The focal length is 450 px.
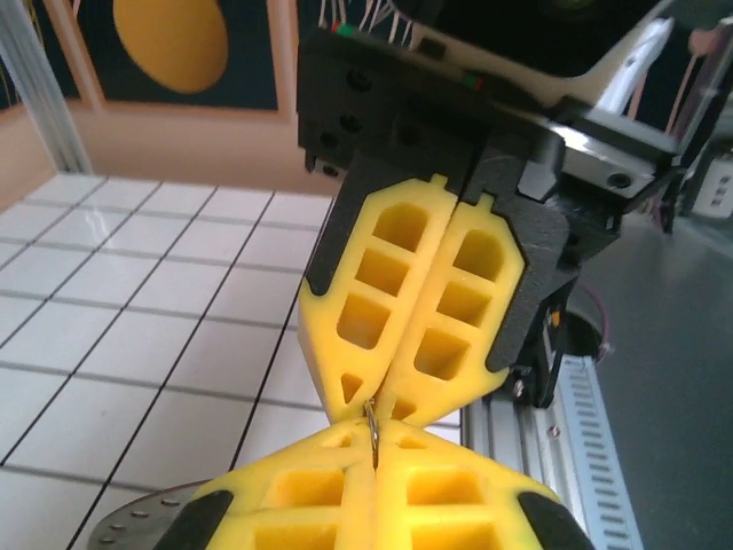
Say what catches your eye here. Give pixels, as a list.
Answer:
- keyring (373, 429)

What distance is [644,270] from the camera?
608mm

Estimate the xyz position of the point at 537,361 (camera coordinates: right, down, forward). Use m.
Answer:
(0.183, 0.088, 0.476)

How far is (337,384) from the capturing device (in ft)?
0.33

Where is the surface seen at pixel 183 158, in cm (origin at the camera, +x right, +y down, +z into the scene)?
(-32.4, -21.4, 81.1)

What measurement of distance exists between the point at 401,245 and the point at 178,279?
0.53 metres

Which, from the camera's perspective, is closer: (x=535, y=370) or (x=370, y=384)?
(x=370, y=384)

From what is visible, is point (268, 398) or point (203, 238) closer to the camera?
point (268, 398)

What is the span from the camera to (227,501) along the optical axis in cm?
6.2

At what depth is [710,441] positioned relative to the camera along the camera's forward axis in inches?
16.46

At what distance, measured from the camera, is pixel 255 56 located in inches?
26.98

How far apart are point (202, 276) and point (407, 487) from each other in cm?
56.2

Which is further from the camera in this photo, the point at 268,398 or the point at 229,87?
the point at 229,87

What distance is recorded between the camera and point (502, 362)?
0.10m

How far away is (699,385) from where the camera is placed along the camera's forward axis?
46.5 cm

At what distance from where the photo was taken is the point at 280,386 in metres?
0.46

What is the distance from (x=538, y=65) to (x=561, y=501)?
1.260 feet

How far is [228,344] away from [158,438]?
120 millimetres
